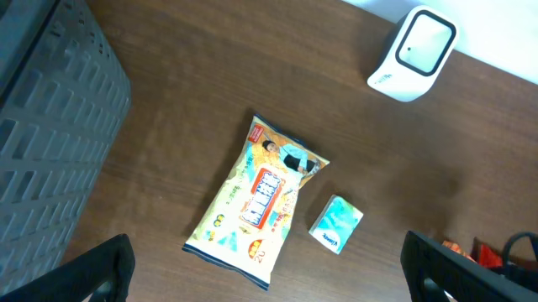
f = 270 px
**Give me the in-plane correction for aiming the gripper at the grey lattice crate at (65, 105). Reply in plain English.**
Correction is 17.7 centimeters to the left and 0.5 centimeters up.

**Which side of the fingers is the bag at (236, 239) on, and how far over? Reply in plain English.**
For the bag at (236, 239): 4.8 centimeters to the left.

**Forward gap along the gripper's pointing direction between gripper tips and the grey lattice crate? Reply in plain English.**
15.8 centimeters forward.

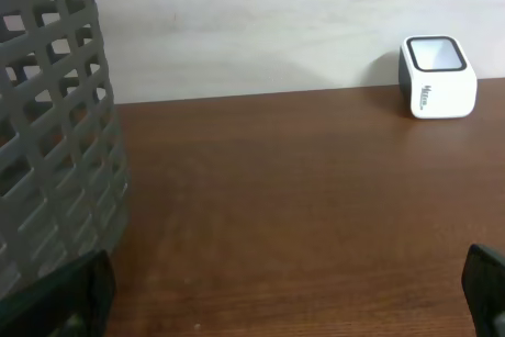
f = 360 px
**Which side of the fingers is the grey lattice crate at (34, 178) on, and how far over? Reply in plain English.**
For the grey lattice crate: 15.8 centimeters to the left.

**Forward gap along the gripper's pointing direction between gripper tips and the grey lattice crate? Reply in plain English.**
11.5 centimeters forward.

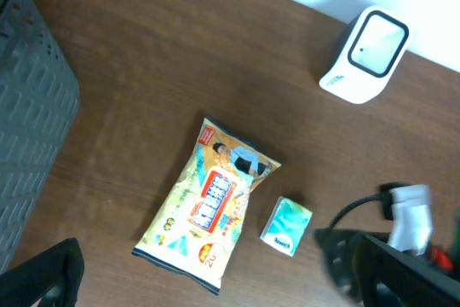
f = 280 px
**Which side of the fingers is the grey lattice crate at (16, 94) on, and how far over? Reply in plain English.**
For the grey lattice crate: 17.3 centimeters to the left.

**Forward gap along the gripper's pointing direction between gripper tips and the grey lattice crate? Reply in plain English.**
16.0 centimeters forward.

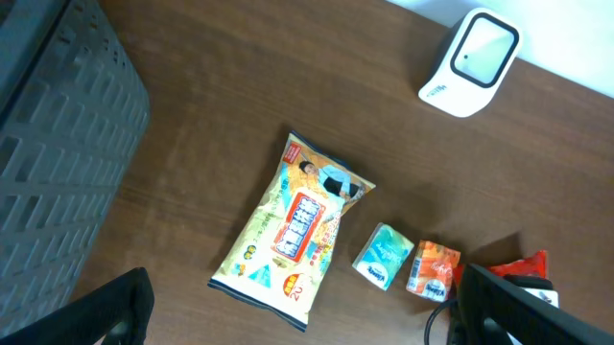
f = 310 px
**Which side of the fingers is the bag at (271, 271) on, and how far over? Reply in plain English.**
For the bag at (271, 271): 4.5 centimeters to the left.

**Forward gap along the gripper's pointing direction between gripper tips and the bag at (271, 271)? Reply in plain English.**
22.9 centimeters forward.

